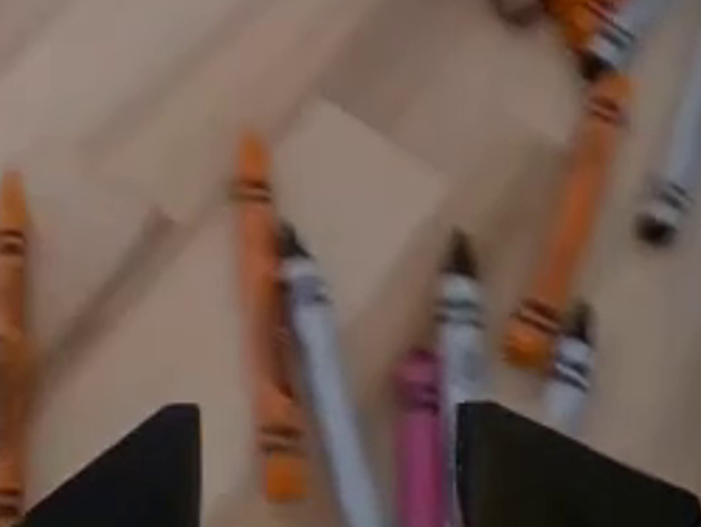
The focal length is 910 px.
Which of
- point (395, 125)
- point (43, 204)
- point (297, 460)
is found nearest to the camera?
point (297, 460)

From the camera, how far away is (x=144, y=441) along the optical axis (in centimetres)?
8.8

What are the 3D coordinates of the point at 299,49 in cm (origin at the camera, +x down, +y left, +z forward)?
(-5.8, 1.4, 24.7)

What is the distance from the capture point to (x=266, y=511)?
7.87 inches

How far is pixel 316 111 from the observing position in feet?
0.790

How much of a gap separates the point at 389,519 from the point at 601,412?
2.25 inches

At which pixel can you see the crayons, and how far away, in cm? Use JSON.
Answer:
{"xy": [423, 511], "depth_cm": 19.8}

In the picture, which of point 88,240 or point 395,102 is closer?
point 88,240

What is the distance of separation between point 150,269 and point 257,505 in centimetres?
6.2

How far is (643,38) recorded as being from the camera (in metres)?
0.262

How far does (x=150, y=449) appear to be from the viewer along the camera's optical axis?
86 mm

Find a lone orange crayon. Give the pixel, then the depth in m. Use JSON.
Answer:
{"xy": [4, 348], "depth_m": 0.203}

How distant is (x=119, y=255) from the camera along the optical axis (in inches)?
8.59

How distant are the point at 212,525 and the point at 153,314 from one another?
0.051m

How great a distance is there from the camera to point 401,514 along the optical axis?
7.86 inches

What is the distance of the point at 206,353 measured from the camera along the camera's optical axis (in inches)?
8.34

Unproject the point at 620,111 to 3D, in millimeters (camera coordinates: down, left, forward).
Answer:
(-39, -69, 246)

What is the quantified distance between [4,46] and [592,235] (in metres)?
0.161
